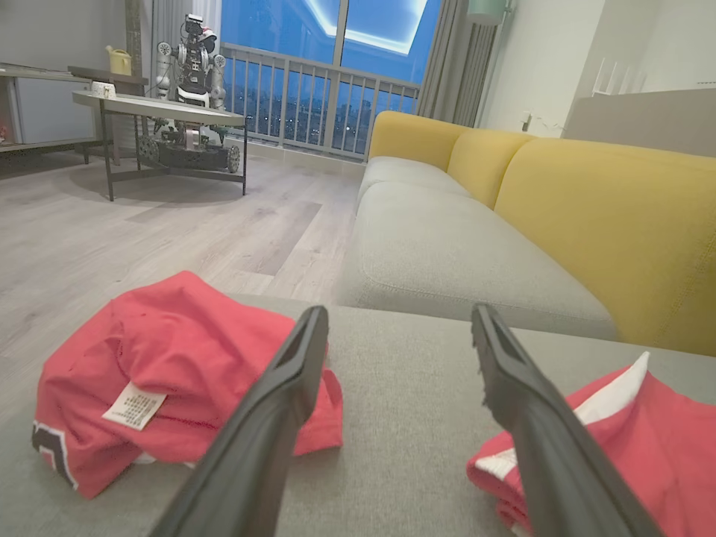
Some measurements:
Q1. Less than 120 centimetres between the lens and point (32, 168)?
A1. No.

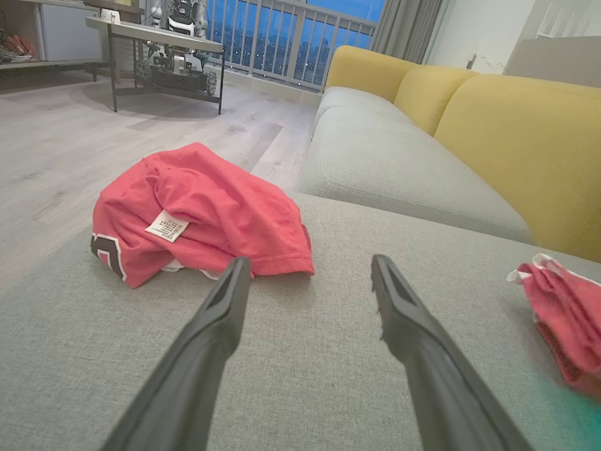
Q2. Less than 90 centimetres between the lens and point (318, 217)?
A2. Yes.

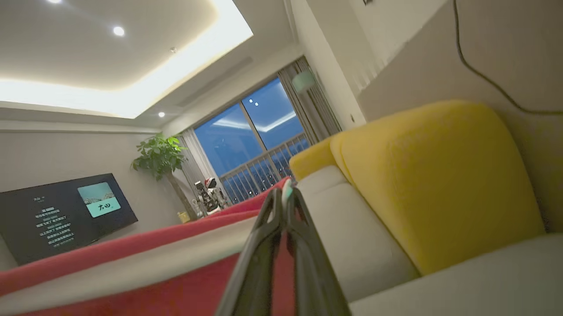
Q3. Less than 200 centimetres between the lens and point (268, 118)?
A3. No.

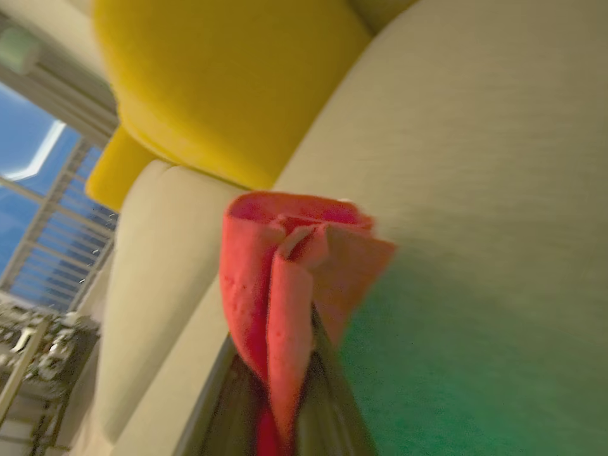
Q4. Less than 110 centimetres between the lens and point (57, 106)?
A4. No.

